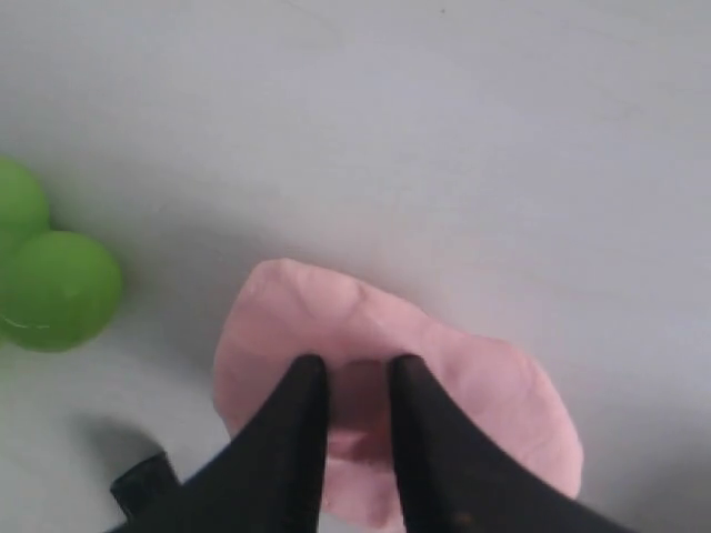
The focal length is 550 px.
How do point 620,492 and point 521,385 compare, which is closer to the camera?
Answer:
point 521,385
how far away is point 464,160 from the camera in this shot
Answer:
14.1 centimetres
How far into the scene is point 357,466, counting from the camera?
Answer:
12.2 centimetres
How far from the camera would you say point 334,22 is?
Answer:
14.3 centimetres
Give the 3D distance separating point 521,385 and point 464,160.
Answer:
5.7 centimetres
Need depth of point 561,212 from the camera.
Answer:
13.9 centimetres
How far off is point 636,430 from whoever took this picture?
Answer:
14.2 centimetres
What is the Euclidean distance between point 561,212 and point 636,430?
Answer:
5.9 centimetres
